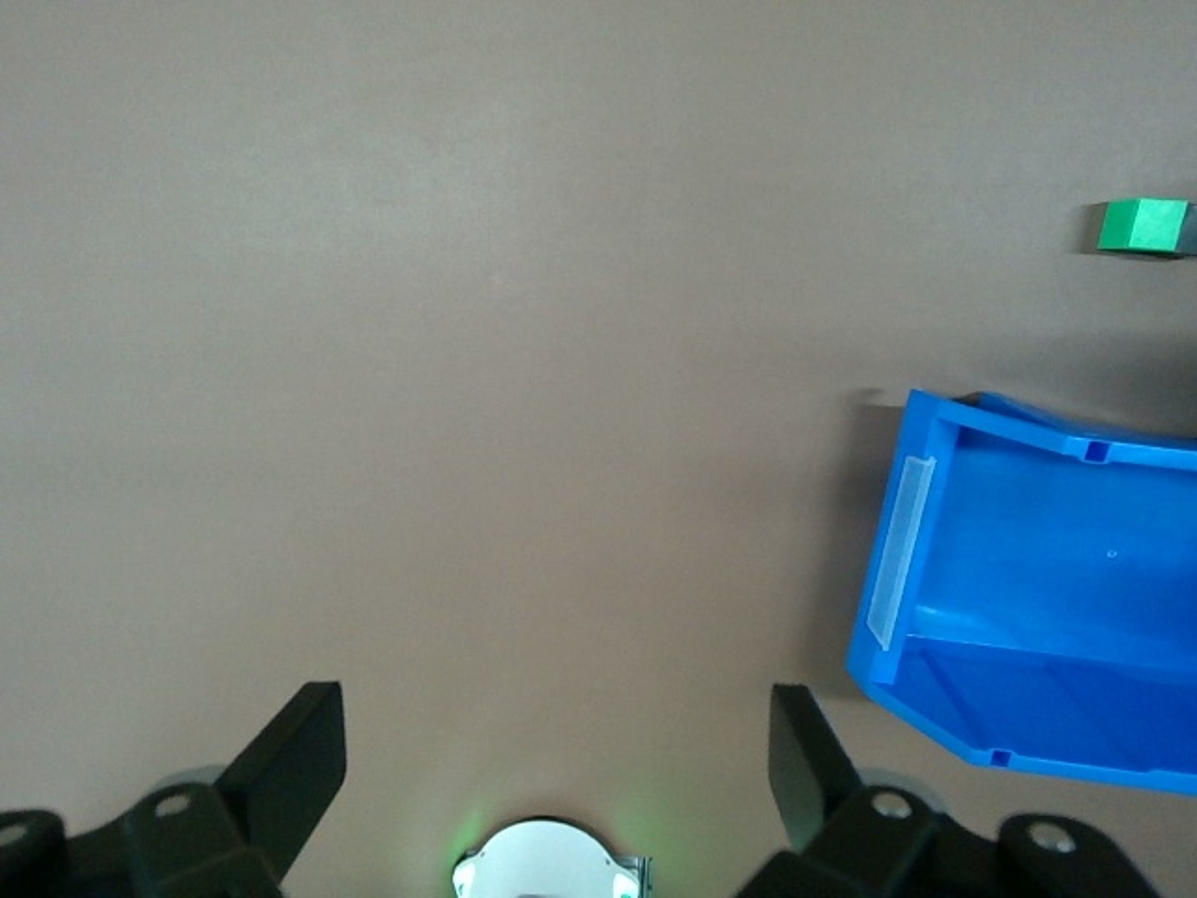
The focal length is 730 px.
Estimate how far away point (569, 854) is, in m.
0.714
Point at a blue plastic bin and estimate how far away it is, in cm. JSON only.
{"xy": [1029, 618], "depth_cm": 62.9}
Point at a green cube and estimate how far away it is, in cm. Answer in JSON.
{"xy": [1141, 225], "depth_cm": 50.5}
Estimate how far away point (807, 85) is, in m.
0.529
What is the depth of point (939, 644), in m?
0.638
